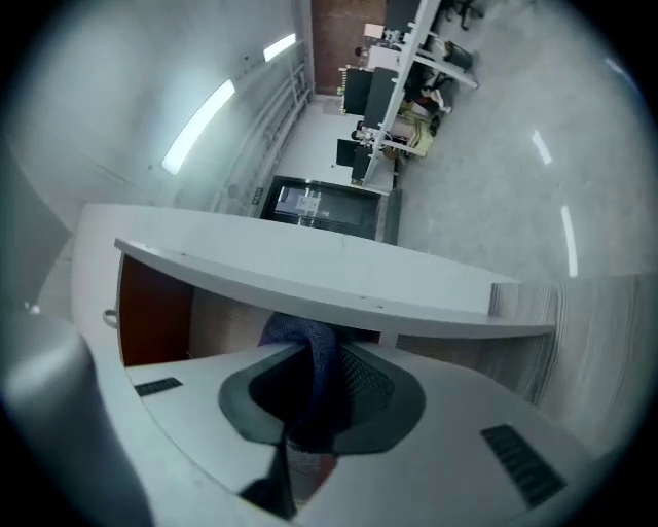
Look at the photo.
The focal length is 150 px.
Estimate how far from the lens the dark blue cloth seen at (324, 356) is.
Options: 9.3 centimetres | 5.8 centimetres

9.3 centimetres

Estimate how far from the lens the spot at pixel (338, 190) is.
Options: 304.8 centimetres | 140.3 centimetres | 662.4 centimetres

304.8 centimetres

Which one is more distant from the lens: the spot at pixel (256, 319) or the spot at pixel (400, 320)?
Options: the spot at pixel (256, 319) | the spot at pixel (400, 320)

the spot at pixel (256, 319)

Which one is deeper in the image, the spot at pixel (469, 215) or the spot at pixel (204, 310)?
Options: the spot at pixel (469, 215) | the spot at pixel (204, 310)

the spot at pixel (469, 215)

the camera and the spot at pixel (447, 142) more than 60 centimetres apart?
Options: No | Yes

Yes

